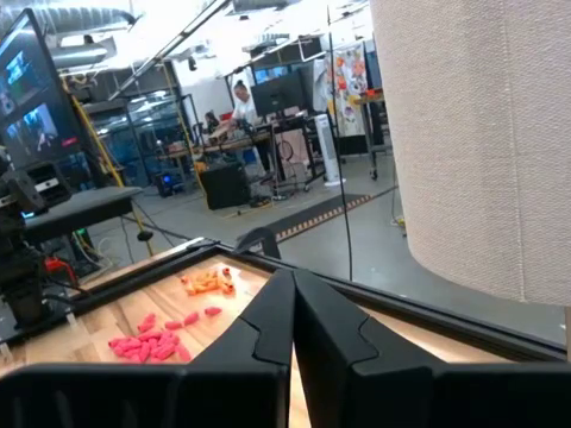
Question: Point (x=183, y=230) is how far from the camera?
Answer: 4.36 metres.

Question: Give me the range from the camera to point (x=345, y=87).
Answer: It's roughly 4.82 metres from the lens.

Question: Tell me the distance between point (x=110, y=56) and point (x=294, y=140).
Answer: Around 2.46 metres, point to point.

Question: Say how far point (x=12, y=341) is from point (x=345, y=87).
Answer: Somewhere around 4.73 metres.

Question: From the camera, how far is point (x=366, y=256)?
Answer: The camera is 2.64 metres from point (x=366, y=256).

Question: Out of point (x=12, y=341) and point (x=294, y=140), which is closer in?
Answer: Point (x=12, y=341).

